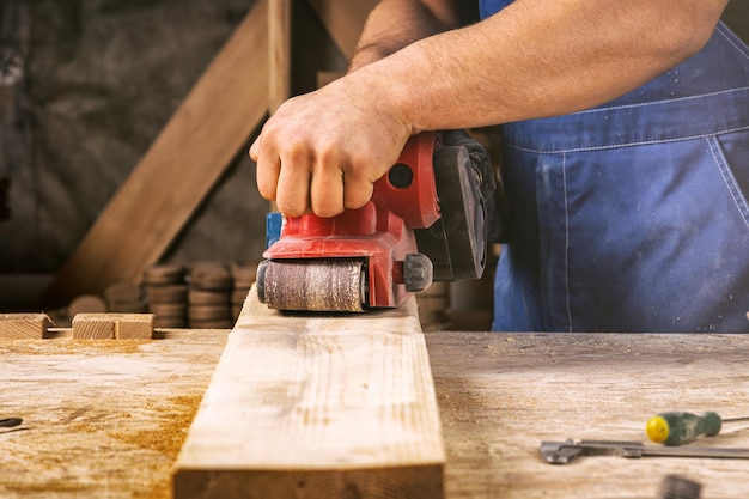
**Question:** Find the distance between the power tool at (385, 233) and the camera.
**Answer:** 98.0 cm.

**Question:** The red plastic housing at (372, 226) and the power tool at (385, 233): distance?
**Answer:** 1.1 cm.

